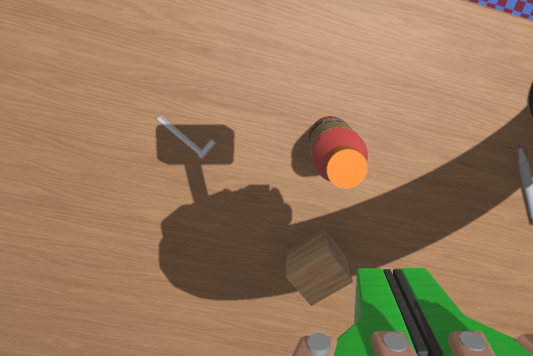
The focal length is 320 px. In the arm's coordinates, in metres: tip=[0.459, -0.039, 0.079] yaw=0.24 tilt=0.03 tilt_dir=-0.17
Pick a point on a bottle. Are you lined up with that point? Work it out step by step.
Bottle: pixel (338, 152)
Where the gripper would land: (331, 162)
Gap right in the picture ≈ 0.005 m
Gap up in the picture ≈ 0.007 m
Picture right, in the arm's axes = (cos(yaw), sin(yaw)) = (cos(0.24), sin(0.24)) = (0.971, 0.238)
Picture up, in the arm's axes = (-sin(yaw), cos(yaw)) = (-0.238, 0.971)
Move = gap right · picture right + gap up · picture up = 0.005 · (0.971, 0.238) + 0.007 · (-0.238, 0.971) = (0.003, 0.008) m
Target = tip + move = (0.459, -0.039) + (0.003, 0.008) = (0.462, -0.031) m
Length of the move = √(0.003² + 0.008²) = 0.009 m
Lined up (within 0.02 m)? 0.009 < 0.02, so yes
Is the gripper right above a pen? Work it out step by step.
Pen: pixel (528, 188)
Where the gripper would land: (331, 162)
Gap right in the picture ≈ 0.235 m
Gap up in the picture ≈ -0.067 m
Picture right, in the arm's axes = (cos(yaw), sin(yaw)) = (cos(0.24), sin(0.24)) = (0.971, 0.238)
Picture up, in the arm's axes = (-sin(yaw), cos(yaw)) = (-0.238, 0.971)
Move = gap right · picture right + gap up · picture up = 0.235 · (0.971, 0.238) + (-0.067) · (-0.238, 0.971) = (0.244, -0.009) m
Target = tip + move = (0.459, -0.039) + (0.244, -0.009) = (0.703, -0.048) m
Length of the move = √(0.244² + (-0.009)²) = 0.244 m
Lined up (within 0.02 m)? 0.244 ≥ 0.02, so no
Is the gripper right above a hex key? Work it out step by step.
Hex key: pixel (185, 139)
Where the gripper would land: (331, 162)
Gap right in the picture ≈ -0.140 m
Gap up in the picture ≈ -0.002 m
Picture right, in the arm's axes = (cos(yaw), sin(yaw)) = (cos(0.24), sin(0.24)) = (0.971, 0.238)
Picture up, in the arm's axes = (-sin(yaw), cos(yaw)) = (-0.238, 0.971)
Move = gap right · picture right + gap up · picture up = -0.140 · (0.971, 0.238) + (-0.002) · (-0.238, 0.971) = (-0.135, -0.035) m
Target = tip + move = (0.459, -0.039) + (-0.135, -0.035) = (0.324, -0.074) m
Length of the move = √((-0.135)² + (-0.035)²) = 0.139 m
Lined up (within 0.02 m)? 0.139 ≥ 0.02, so no
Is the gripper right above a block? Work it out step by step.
Block: pixel (317, 267)
Where the gripper would land: (331, 162)
Gap right in the picture ≈ -0.005 m
Gap up in the picture ≈ -0.134 m
Picture right, in the arm's axes = (cos(yaw), sin(yaw)) = (cos(0.24), sin(0.24)) = (0.971, 0.238)
Picture up, in the arm's axes = (-sin(yaw), cos(yaw)) = (-0.238, 0.971)
Move = gap right · picture right + gap up · picture up = -0.005 · (0.971, 0.238) + (-0.134) · (-0.238, 0.971) = (0.027, -0.131) m
Target = tip + move = (0.459, -0.039) + (0.027, -0.131) = (0.486, -0.170) m
Length of the move = √(0.027² + (-0.131)²) = 0.134 m
Lined up (within 0.02 m)? 0.134 ≥ 0.02, so no
